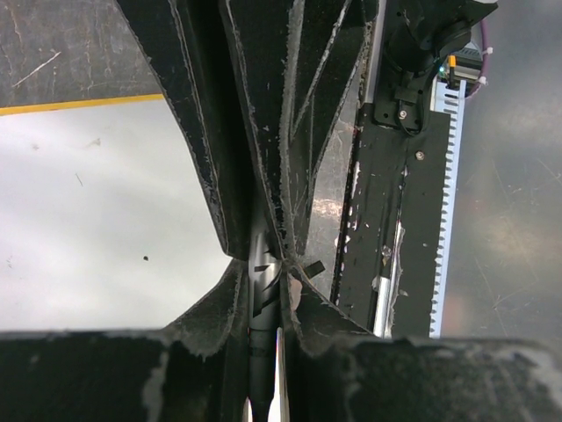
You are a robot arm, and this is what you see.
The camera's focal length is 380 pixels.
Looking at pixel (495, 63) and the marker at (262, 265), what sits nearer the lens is the marker at (262, 265).
